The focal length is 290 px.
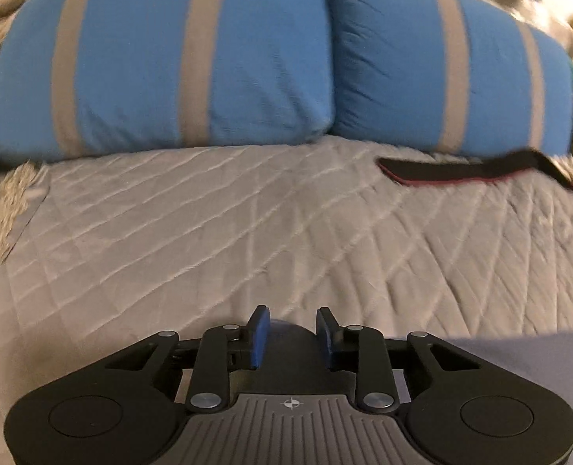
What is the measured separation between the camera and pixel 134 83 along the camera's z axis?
31.8 centimetres

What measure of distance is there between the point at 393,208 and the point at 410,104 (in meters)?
0.20

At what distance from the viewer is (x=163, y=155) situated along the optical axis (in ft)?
1.22

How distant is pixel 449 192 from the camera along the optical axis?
343 millimetres

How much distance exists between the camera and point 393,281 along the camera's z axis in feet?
0.70

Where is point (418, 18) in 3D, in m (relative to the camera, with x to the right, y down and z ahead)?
(0.201, -0.336, 0.328)

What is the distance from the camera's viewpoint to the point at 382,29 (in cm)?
33.8

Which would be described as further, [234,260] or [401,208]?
[401,208]

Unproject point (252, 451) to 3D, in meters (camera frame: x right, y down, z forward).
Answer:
(-0.007, 0.042, 0.044)

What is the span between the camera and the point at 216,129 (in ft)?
1.24

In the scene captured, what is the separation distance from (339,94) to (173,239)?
0.32 metres

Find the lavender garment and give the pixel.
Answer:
(529, 359)

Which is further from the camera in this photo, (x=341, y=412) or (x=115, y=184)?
(x=115, y=184)

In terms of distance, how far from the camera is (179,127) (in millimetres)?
368

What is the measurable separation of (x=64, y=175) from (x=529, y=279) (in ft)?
2.00

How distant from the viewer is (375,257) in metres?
0.23

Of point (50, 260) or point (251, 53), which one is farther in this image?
point (251, 53)

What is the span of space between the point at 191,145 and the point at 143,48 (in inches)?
6.42
